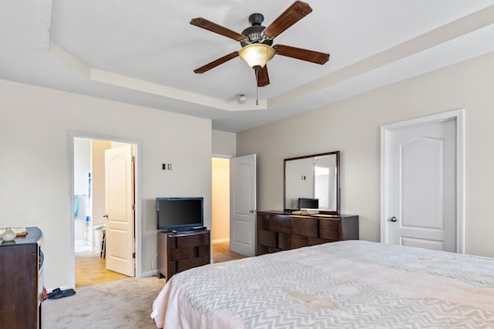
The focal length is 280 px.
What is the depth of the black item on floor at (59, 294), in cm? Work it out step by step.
Edges: (47, 297), (75, 290)
True size ~ 35.4 cm
Apparent size = sqrt((75 - 47)**2 + (297 - 290)**2) = 29 px
Distance from the camera = focal length * true size / apparent size = 280 * 35.4 / 29 = 341.8 cm
